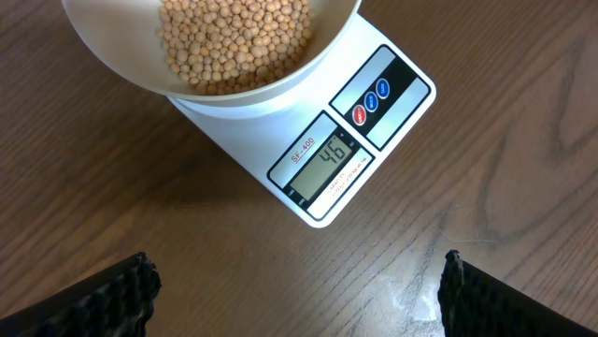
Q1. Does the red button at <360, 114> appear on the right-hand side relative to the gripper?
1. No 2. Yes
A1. 2

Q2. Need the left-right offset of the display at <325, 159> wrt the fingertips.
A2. right by 0.019 m

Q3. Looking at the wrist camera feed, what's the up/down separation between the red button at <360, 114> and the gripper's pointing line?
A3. up by 0.004 m

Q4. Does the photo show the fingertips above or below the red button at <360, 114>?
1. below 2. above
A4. 1

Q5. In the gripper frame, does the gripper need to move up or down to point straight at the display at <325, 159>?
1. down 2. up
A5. 1

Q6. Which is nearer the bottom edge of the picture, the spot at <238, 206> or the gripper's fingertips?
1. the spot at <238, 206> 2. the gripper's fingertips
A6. 2

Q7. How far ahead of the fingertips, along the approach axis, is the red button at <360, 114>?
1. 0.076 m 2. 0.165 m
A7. 2

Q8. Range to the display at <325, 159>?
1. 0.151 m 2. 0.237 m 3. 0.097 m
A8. 2

